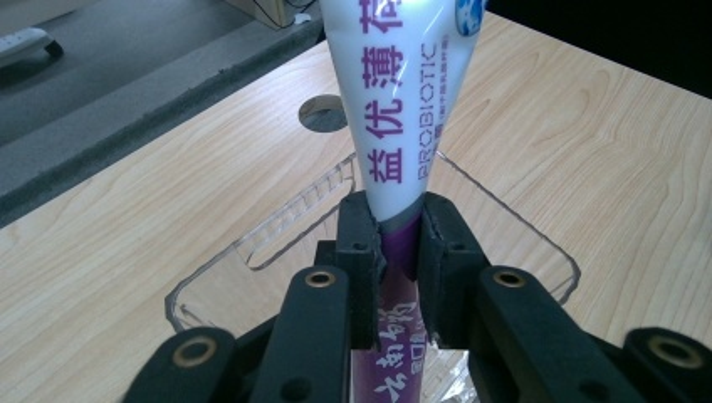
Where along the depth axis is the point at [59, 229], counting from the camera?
The camera is 260mm from the point at [59, 229].

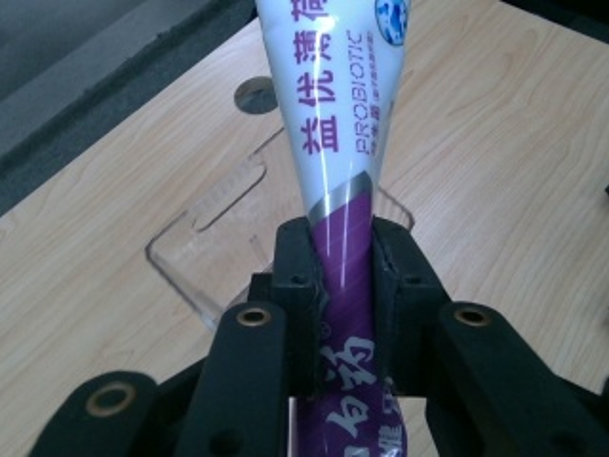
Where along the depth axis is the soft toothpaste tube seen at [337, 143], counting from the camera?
The camera is 89mm from the soft toothpaste tube seen at [337, 143].

